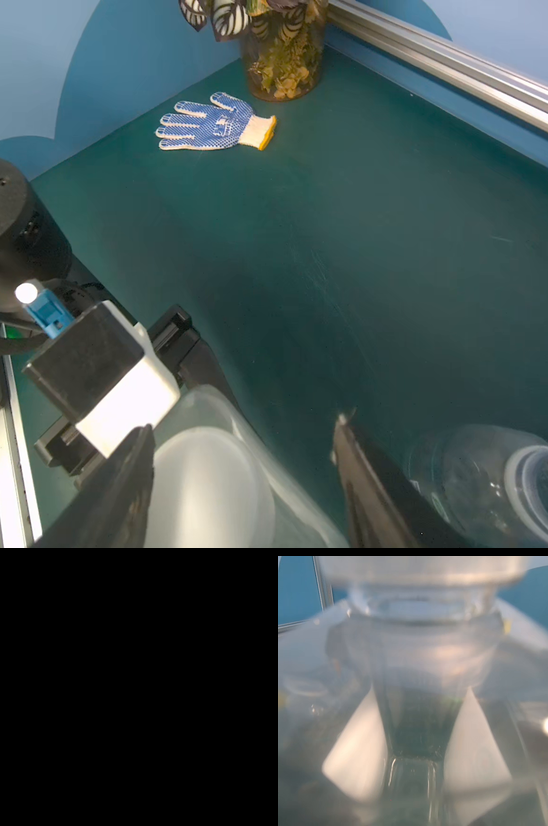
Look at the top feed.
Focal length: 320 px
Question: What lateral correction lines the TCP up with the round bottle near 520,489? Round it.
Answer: 14 cm to the right.

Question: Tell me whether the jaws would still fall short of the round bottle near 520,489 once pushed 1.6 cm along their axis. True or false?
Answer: True.

